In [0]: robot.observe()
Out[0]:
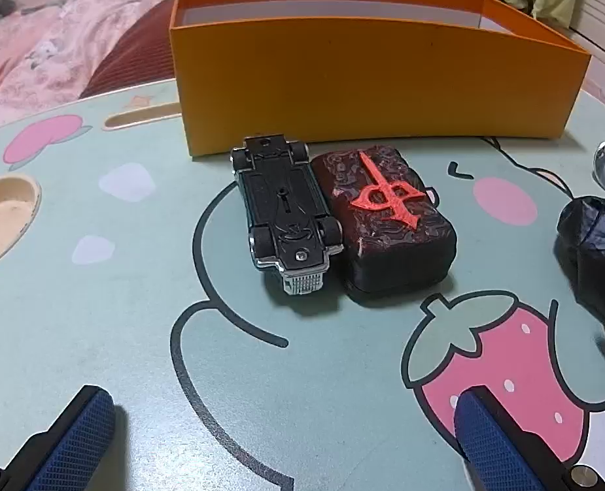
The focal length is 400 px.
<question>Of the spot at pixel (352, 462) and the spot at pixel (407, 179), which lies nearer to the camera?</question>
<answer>spot at pixel (352, 462)</answer>
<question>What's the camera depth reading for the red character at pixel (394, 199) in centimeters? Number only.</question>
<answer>13.0</answer>
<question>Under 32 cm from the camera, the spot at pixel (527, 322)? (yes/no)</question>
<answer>Yes.</answer>
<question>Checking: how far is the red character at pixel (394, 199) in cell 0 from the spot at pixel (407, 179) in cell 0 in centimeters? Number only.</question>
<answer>1.4</answer>
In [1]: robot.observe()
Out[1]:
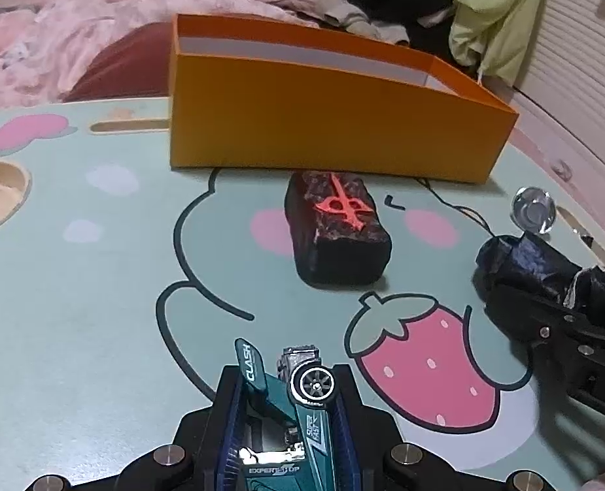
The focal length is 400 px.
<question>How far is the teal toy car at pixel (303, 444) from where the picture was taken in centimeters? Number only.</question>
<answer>9.1</answer>
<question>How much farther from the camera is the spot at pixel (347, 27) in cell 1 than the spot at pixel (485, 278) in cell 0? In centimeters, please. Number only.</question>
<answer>100.1</answer>
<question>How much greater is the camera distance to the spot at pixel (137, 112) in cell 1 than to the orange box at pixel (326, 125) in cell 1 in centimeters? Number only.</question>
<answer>4.0</answer>
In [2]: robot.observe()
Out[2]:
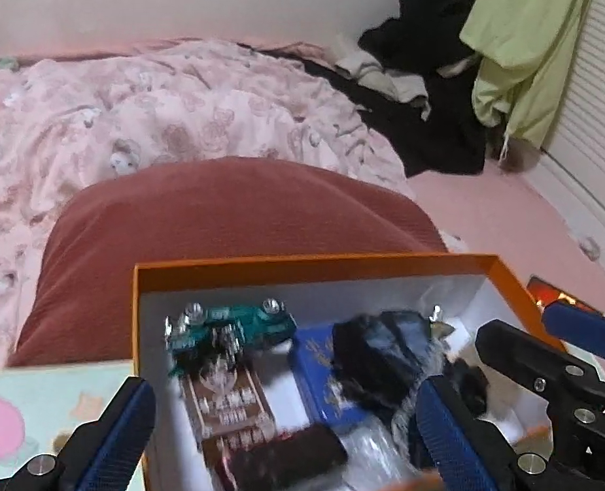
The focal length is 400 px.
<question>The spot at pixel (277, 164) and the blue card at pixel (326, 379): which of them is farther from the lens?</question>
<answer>spot at pixel (277, 164)</answer>
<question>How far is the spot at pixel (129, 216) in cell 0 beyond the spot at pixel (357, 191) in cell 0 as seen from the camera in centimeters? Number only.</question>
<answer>2.8</answer>
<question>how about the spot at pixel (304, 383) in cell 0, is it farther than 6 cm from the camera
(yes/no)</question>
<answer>Yes.</answer>
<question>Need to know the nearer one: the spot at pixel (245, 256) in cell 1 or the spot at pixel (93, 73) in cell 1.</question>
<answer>spot at pixel (245, 256) in cell 1</answer>
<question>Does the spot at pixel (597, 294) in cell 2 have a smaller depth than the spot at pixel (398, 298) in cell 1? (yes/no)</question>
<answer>No.</answer>
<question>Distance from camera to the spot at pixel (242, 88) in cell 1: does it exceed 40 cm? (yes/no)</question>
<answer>No.</answer>
